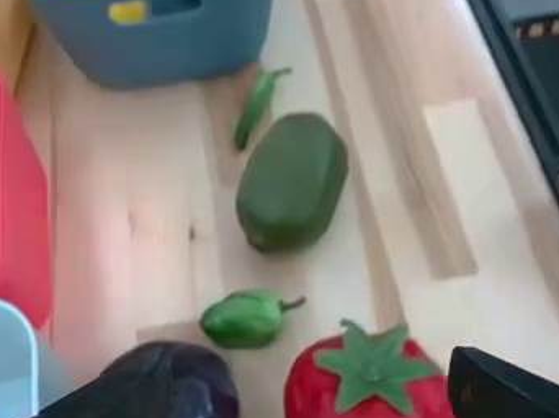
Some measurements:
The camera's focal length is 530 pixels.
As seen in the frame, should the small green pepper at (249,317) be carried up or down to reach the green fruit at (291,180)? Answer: up
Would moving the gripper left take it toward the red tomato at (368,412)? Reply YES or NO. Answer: NO
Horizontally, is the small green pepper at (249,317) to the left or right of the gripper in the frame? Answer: left
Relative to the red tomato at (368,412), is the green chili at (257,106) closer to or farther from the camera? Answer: farther
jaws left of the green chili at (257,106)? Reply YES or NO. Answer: NO
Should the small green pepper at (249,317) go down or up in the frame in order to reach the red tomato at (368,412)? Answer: down
